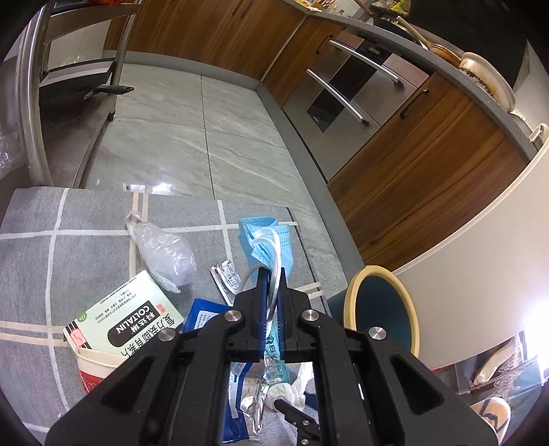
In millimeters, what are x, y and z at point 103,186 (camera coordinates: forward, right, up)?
(444, -472, 108)

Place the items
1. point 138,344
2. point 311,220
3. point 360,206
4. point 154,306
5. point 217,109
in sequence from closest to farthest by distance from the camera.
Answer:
point 138,344
point 154,306
point 360,206
point 311,220
point 217,109

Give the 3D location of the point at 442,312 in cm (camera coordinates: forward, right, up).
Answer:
(34.6, 40.4, -20.6)

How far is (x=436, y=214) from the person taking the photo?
0.465 metres

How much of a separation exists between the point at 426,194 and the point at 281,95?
1.016 metres

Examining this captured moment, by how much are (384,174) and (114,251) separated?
721mm

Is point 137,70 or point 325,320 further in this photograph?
point 137,70

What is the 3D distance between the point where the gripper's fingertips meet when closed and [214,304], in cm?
10.7

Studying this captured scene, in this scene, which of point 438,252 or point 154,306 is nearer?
point 154,306

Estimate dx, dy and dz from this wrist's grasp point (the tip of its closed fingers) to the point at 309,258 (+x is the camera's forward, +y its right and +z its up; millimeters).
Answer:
(226, 64, -21)

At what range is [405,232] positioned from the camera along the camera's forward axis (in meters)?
0.549

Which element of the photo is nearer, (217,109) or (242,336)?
(242,336)

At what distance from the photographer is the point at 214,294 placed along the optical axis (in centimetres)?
24.4

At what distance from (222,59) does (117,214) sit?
141.0 centimetres

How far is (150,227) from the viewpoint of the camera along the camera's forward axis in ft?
0.711

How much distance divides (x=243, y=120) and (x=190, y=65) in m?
0.649

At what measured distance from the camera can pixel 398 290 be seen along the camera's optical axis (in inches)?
16.17

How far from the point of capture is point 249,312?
0.083m

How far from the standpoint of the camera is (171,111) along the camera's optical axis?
2.518 ft

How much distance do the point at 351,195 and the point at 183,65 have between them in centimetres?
133.6

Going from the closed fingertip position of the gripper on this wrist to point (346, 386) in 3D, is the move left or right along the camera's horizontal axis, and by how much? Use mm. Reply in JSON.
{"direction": "right", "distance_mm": 20}

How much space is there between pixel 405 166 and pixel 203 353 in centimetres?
69.2

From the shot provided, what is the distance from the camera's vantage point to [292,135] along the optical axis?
1024mm

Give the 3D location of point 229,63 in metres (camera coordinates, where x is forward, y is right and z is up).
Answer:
(1.124, -0.294, 1.115)

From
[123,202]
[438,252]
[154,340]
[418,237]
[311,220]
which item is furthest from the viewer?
[311,220]

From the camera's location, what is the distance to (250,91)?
4.387ft

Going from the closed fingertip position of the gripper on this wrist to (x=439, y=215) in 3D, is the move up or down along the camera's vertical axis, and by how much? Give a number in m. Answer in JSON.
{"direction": "up", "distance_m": 0.064}
